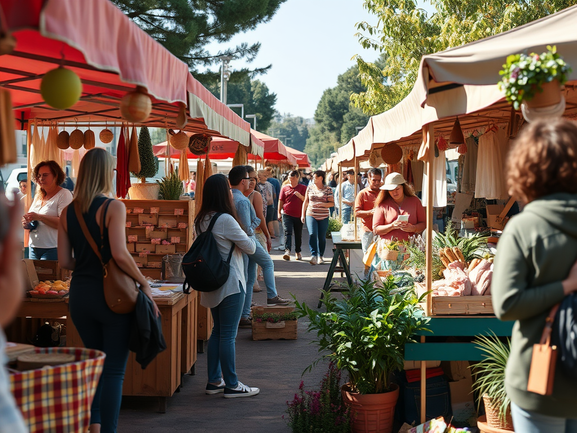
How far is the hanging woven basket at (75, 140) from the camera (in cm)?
778.9
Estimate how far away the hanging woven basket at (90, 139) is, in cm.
783.2
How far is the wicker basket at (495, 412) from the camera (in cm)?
392.8
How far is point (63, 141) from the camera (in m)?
7.70
